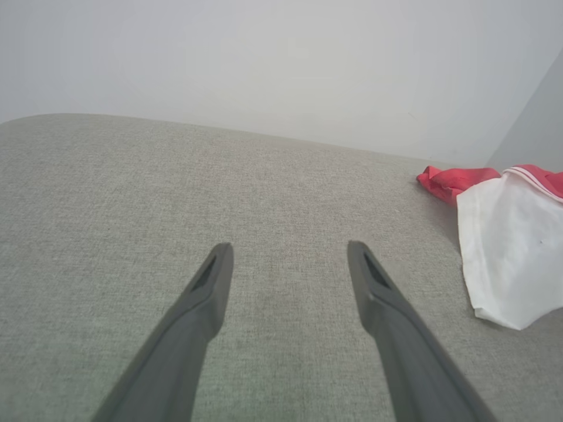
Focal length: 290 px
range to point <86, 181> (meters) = 0.254
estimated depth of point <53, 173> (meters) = 0.260
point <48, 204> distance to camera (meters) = 0.227
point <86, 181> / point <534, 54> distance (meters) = 0.770
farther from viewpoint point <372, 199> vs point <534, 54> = point <534, 54>
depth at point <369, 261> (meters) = 0.092
